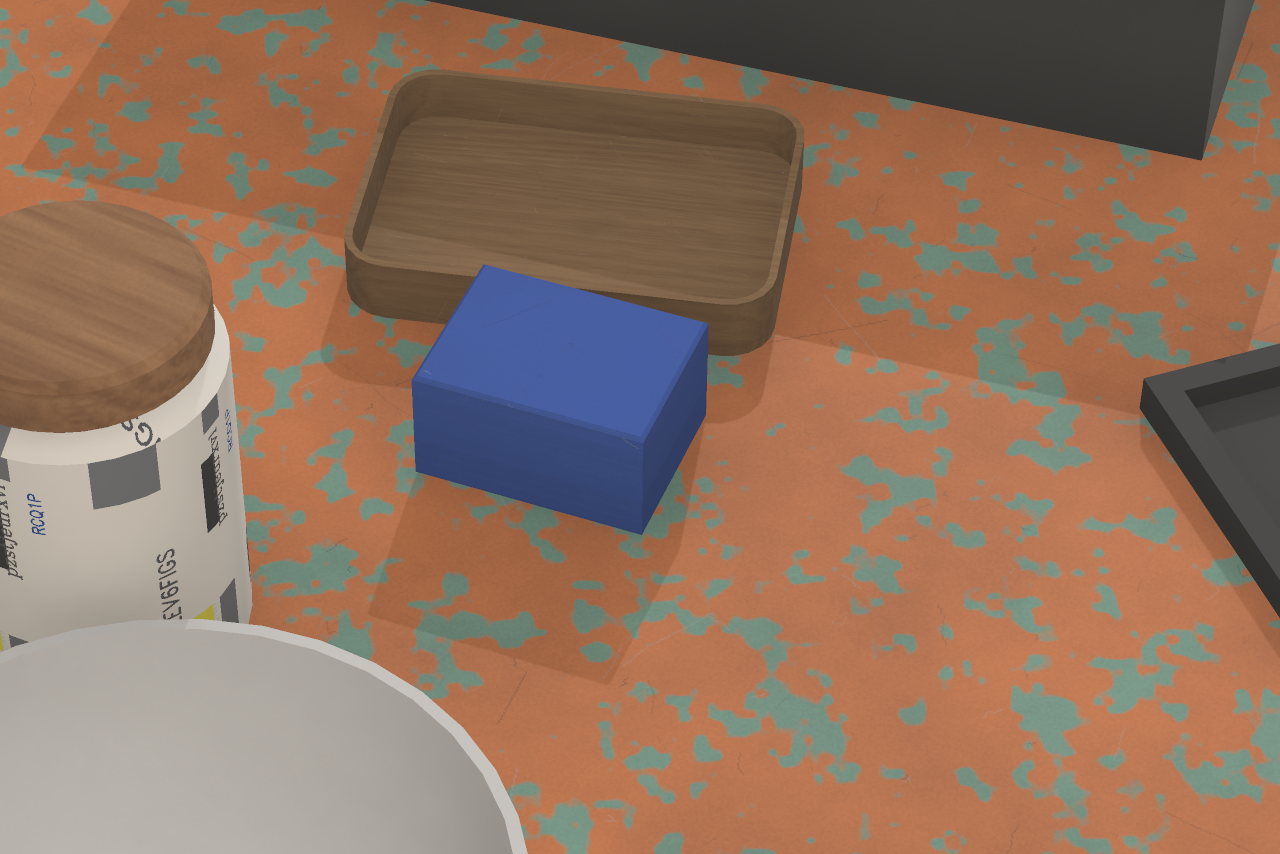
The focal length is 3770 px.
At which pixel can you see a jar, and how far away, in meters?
(114, 427), 0.804 meters

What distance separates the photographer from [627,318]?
0.915m

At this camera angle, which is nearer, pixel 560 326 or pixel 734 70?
pixel 560 326

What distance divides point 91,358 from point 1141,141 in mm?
337

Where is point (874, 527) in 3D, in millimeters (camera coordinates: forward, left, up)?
(910, -57, -24)

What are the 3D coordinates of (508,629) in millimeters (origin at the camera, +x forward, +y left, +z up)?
(885, 31, -48)

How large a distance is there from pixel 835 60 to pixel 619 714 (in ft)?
0.779

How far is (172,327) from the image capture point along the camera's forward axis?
803mm

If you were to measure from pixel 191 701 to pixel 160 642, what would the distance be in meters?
0.016

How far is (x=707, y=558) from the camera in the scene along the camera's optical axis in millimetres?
902

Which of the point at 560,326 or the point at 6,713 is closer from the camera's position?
the point at 6,713

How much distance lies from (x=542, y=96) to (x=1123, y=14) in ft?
0.509

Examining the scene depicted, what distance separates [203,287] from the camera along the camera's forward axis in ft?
2.668

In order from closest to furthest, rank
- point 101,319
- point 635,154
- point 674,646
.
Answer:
point 101,319
point 674,646
point 635,154

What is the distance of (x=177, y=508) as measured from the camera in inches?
32.43

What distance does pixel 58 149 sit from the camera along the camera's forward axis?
1.009m

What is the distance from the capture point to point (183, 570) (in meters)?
0.837

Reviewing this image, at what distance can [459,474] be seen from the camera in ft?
3.005
